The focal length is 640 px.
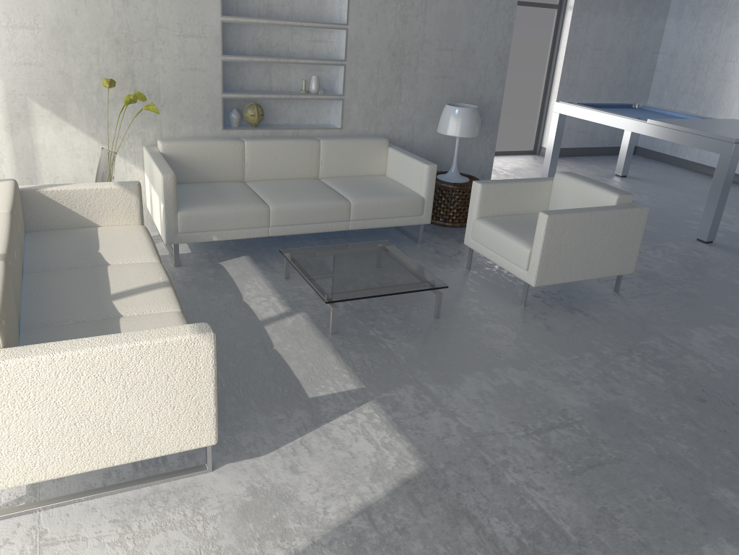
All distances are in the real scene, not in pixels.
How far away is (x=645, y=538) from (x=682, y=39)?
749 centimetres

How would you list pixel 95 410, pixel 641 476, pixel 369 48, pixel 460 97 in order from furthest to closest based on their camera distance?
pixel 460 97
pixel 369 48
pixel 641 476
pixel 95 410

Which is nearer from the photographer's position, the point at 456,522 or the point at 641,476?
the point at 456,522

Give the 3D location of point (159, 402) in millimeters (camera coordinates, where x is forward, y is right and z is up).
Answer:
(2045, -670, -398)

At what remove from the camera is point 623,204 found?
3.86 metres

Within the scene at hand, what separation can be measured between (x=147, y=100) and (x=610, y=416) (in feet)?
11.4

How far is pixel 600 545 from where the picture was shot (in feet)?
6.93

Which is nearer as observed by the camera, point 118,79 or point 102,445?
point 102,445

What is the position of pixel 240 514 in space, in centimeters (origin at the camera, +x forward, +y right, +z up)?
(212, -43, -78)

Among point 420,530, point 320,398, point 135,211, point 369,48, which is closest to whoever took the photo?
point 420,530

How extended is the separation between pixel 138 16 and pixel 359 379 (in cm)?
282

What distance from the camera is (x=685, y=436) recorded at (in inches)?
107

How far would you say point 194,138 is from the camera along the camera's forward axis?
14.5 feet

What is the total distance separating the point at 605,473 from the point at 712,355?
1381 mm

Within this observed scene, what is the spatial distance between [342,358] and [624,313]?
1.83m

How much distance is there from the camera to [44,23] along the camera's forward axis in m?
3.90

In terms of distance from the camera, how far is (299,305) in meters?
3.62

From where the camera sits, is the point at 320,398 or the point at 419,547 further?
the point at 320,398

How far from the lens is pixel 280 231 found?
4.19 m

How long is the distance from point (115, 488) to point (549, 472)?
157 cm

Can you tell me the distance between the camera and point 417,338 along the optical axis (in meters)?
3.35

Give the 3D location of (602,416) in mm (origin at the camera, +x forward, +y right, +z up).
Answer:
(2812, 1026, -610)

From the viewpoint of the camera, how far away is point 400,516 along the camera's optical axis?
7.11 feet
